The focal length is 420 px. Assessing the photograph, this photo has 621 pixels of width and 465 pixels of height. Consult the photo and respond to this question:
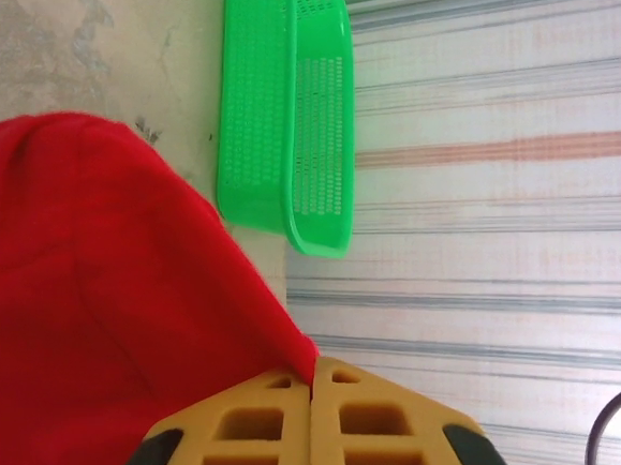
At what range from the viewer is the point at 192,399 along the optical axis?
10.1 centimetres

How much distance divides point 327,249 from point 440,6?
0.438 metres

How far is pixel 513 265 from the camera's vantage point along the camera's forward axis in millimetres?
615

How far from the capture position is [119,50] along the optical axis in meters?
0.312

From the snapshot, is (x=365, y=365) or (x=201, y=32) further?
(x=365, y=365)

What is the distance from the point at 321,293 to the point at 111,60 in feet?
1.588

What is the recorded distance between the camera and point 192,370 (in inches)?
3.93

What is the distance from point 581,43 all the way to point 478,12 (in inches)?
5.97

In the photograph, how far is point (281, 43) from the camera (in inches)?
15.84

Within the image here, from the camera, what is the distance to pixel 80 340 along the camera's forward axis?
0.342 ft

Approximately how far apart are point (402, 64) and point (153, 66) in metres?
0.442

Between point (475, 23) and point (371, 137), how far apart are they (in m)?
0.232

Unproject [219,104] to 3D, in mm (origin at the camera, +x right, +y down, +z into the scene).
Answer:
(-100, -140, 453)

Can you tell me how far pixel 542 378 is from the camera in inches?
23.64

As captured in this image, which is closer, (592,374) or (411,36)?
(592,374)

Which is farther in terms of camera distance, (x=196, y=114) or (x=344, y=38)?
(x=344, y=38)

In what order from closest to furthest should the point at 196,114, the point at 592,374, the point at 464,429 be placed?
the point at 464,429 < the point at 196,114 < the point at 592,374

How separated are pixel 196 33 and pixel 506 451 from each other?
2.244 ft

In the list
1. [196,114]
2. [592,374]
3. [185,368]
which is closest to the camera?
[185,368]

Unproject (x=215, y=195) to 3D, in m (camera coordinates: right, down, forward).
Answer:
(-0.101, -0.039, 0.441)

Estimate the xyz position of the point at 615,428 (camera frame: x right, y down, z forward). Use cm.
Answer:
(41.5, 26.7, 57.3)

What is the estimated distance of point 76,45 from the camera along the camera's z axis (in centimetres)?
27.5

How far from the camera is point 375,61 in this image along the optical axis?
26.71 inches
